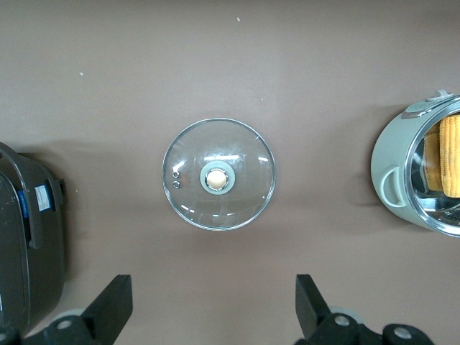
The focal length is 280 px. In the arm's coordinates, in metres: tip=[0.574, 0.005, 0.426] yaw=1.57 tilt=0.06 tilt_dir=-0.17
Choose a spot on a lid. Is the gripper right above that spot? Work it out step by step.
Lid: pixel (218, 175)
Spot straight below the gripper: (229, 177)
Error right in the image ≈ -0.020 m
Error up in the image ≈ 0.007 m
Image right, in the arm's axes = (cos(yaw), sin(yaw)) = (cos(1.57), sin(1.57)) = (0.001, 1.000)
Image up, in the arm's axes = (-sin(yaw), cos(yaw)) = (-1.000, 0.001)
Move = error right × image right + error up × image up = -0.020 × (0.001, 1.000) + 0.007 × (-1.000, 0.001) = (-0.007, -0.020) m
Target = tip + move = (0.574, 0.005) + (-0.007, -0.020) = (0.567, -0.015) m
Distance to move = √((-0.007)² + (-0.020)²) = 0.021 m
Lined up (within 0.02 m)? 0.021 ≥ 0.02, so no
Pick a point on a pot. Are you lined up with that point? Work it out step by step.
Pot: pixel (391, 164)
Spot straight below the gripper: (229, 177)
Error right in the image ≈ 0.290 m
Error up in the image ≈ 0.028 m
Image right, in the arm's axes = (cos(yaw), sin(yaw)) = (cos(1.57), sin(1.57)) = (0.001, 1.000)
Image up, in the arm's axes = (-sin(yaw), cos(yaw)) = (-1.000, 0.001)
Move = error right × image right + error up × image up = 0.290 × (0.001, 1.000) + 0.028 × (-1.000, 0.001) = (-0.028, 0.290) m
Target = tip + move = (0.574, 0.005) + (-0.028, 0.290) = (0.546, 0.295) m
Distance to move = √((-0.028)² + 0.290²) = 0.291 m
Lined up (within 0.02 m)? 0.291 ≥ 0.02, so no
